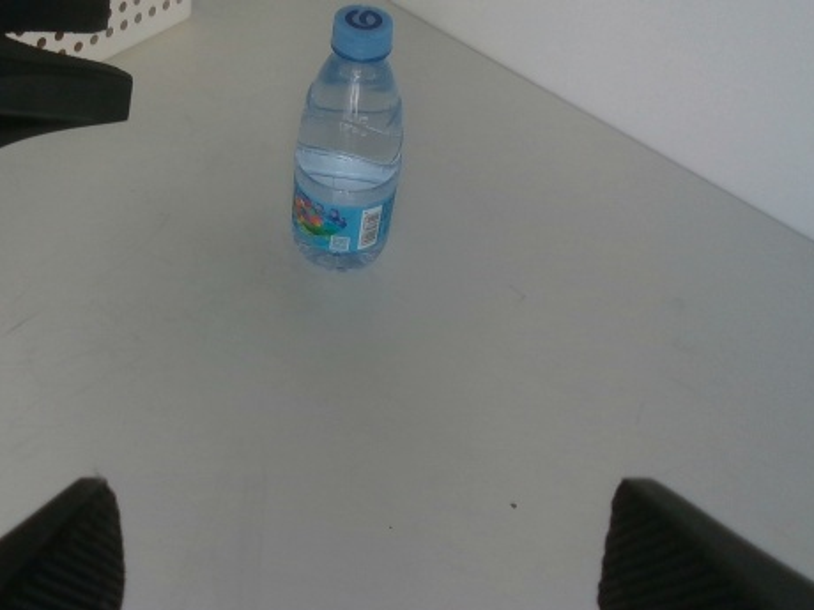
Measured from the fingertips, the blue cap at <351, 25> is 35.1 cm away.
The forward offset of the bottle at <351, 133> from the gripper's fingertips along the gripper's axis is 35.0 cm.
